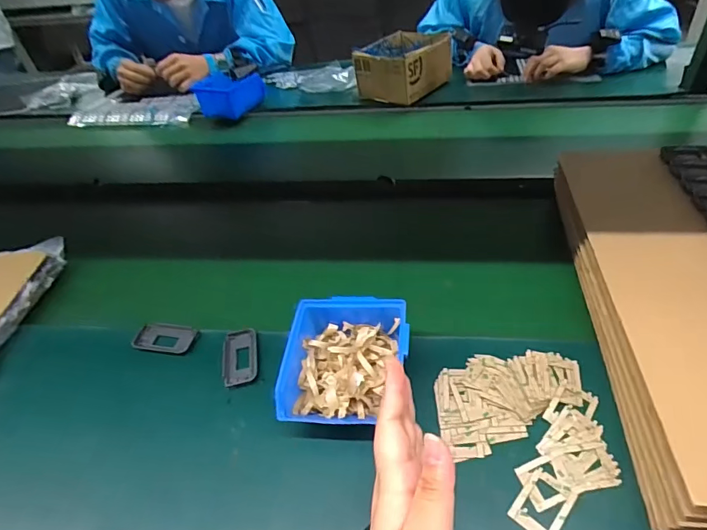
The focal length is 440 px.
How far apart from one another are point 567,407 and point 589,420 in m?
0.023

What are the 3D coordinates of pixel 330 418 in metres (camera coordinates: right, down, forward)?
(-0.021, 0.151, 0.438)

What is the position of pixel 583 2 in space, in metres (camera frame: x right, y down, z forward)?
(0.525, -0.597, 0.961)

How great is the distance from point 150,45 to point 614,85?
1.173 m

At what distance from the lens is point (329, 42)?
2.374 meters

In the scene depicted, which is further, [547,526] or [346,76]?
[346,76]

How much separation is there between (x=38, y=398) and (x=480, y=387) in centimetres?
49.9

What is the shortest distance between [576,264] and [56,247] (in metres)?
0.714

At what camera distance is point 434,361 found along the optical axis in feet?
1.596

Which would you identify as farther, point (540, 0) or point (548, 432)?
point (540, 0)

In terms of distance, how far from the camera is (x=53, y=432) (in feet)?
1.726

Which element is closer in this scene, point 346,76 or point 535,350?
point 535,350

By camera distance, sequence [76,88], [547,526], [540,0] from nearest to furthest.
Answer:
[547,526]
[540,0]
[76,88]

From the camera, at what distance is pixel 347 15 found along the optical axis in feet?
7.795

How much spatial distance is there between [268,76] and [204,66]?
0.487 feet

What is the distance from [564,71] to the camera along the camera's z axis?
97.5cm

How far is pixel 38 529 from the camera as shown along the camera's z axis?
438 mm

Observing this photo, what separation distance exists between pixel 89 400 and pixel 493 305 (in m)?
0.496

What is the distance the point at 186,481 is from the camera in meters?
0.431

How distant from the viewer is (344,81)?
106.5 cm

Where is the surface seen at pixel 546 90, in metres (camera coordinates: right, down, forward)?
(0.464, -0.417, 1.022)

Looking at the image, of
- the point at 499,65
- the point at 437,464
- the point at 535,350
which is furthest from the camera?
the point at 499,65

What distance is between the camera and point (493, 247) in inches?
31.64
